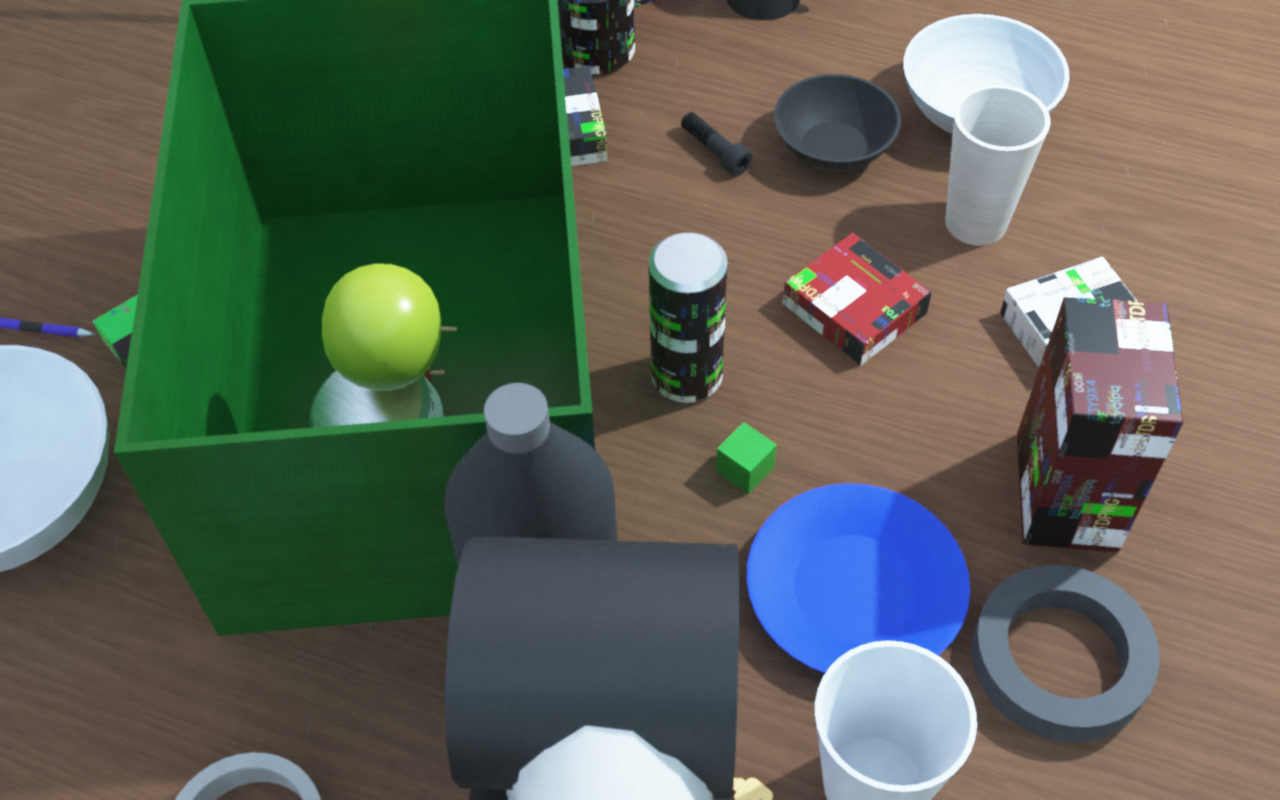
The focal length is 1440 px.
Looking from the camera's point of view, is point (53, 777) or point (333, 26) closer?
point (53, 777)

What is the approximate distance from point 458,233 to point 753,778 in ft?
1.66

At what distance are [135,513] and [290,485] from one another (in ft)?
0.83

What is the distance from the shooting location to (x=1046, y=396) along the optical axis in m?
0.95

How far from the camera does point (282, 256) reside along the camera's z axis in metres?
1.15

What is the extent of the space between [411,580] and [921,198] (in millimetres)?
534

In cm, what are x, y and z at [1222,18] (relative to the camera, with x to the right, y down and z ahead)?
(52.5, -34.4, 130.2)

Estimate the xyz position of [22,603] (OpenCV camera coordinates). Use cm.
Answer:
(-41.8, 13.8, 97.8)

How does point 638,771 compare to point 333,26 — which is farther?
point 333,26

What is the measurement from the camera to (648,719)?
57.5 cm

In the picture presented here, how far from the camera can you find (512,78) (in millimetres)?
1081

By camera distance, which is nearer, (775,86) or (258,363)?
(258,363)

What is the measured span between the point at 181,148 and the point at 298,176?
0.20m

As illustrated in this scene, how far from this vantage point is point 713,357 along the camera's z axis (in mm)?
1028

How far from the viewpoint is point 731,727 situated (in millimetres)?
574

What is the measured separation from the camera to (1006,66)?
1.25 meters

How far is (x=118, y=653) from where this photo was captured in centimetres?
95.5
